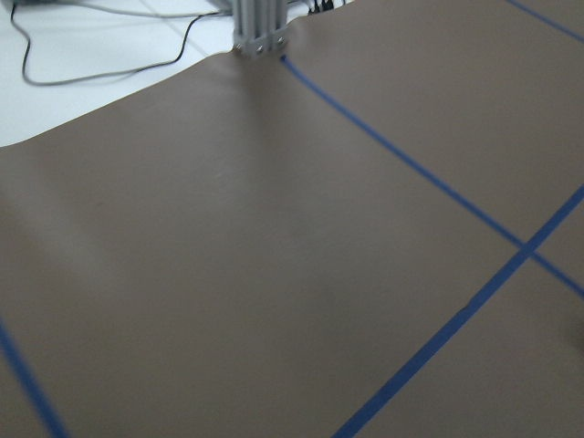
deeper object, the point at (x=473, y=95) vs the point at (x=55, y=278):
The point at (x=473, y=95)
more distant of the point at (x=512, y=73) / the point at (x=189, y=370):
The point at (x=512, y=73)
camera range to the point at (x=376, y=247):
39.1 cm
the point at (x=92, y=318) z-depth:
33.5 cm
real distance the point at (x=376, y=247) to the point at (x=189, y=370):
19.3 cm
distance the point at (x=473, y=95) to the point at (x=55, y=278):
50.2 cm
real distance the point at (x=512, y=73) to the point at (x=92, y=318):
57.3 cm
